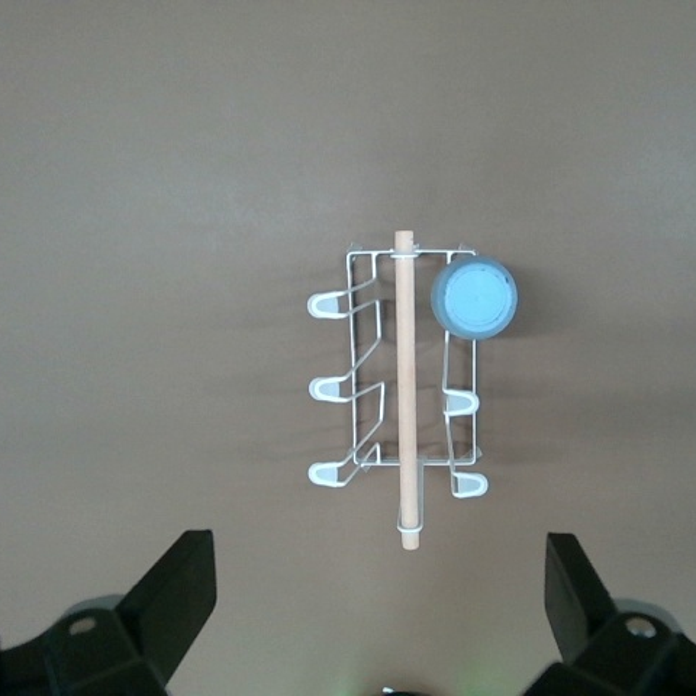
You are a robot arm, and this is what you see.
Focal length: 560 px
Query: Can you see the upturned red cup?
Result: no
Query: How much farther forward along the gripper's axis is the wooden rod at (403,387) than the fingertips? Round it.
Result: 27 cm
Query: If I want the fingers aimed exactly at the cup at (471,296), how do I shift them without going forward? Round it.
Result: 5 cm to the right, then 8 cm up
